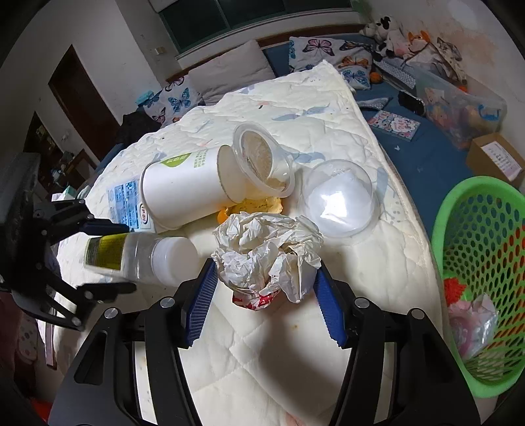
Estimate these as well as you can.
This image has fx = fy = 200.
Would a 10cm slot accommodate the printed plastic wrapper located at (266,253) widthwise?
Yes.
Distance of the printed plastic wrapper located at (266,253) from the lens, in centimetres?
About 10.0cm.
